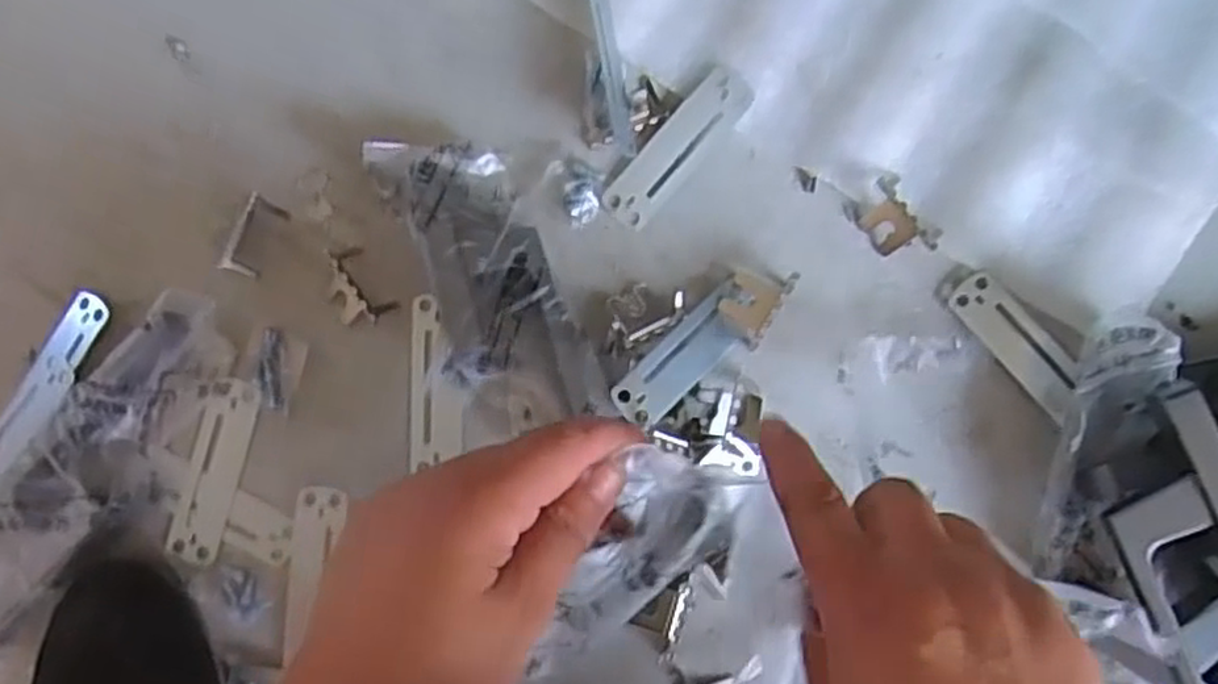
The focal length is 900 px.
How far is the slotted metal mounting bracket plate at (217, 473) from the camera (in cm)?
46.8
